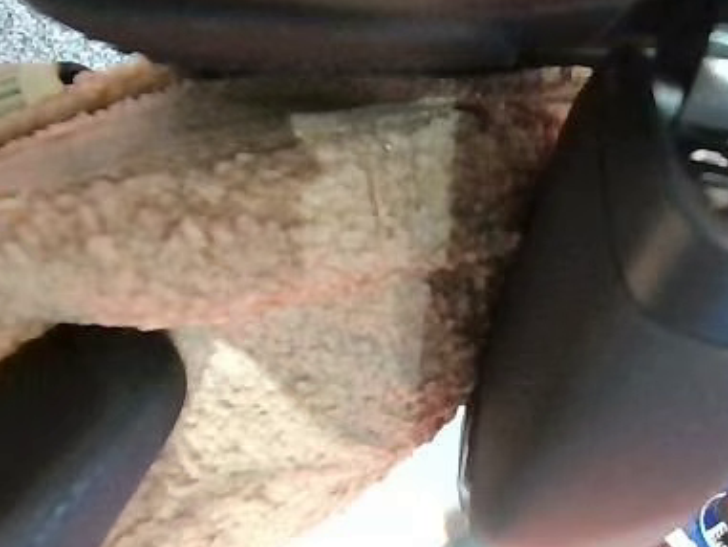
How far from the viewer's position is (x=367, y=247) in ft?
0.24

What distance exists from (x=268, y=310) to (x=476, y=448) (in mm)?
38

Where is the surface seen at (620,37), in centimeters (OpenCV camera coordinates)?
(2.8, -2.6, 5.9)

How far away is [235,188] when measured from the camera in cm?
6.8

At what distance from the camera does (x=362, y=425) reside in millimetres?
90

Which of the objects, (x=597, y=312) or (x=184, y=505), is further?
(x=184, y=505)

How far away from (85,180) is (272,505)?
55 millimetres

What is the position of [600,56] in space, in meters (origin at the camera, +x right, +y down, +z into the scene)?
(0.027, -0.025, 0.062)

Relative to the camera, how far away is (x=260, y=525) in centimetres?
9.4

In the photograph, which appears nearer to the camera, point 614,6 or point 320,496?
point 614,6

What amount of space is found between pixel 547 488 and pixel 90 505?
0.181ft

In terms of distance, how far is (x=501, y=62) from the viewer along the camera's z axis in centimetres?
6.4

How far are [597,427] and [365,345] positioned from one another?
3.3 cm

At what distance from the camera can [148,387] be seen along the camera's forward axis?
0.243 feet

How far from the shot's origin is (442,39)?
2.36 inches

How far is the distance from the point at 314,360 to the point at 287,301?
0.01 metres

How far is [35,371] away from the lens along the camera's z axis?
7.1cm

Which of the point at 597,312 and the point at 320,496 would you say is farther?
the point at 320,496

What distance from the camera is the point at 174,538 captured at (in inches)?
3.55

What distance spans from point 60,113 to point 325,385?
0.05 m

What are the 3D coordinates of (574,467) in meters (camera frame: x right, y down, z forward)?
(0.027, 0.025, 0.073)
